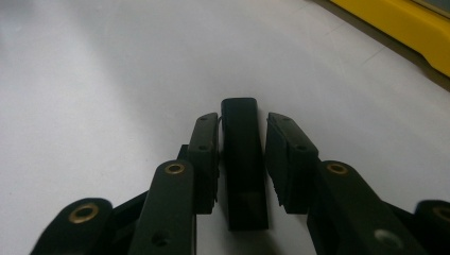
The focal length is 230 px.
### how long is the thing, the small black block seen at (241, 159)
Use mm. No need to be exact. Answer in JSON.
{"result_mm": 56}

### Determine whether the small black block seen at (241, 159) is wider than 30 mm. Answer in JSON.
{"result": false}

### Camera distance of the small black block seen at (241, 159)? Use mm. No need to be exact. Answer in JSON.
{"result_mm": 92}

